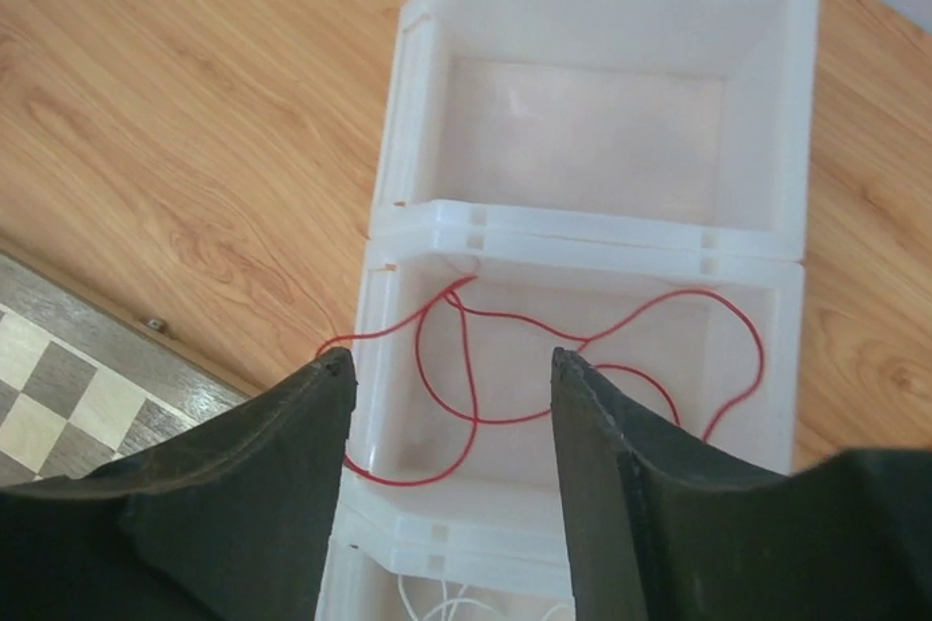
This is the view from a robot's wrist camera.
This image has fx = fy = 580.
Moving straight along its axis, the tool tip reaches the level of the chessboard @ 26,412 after 57 millimeters.
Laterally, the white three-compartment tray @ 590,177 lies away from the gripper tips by 69 millimeters right.
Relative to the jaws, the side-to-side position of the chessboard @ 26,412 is 220 millimeters left.
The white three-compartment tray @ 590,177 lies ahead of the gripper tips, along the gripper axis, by 159 millimeters.
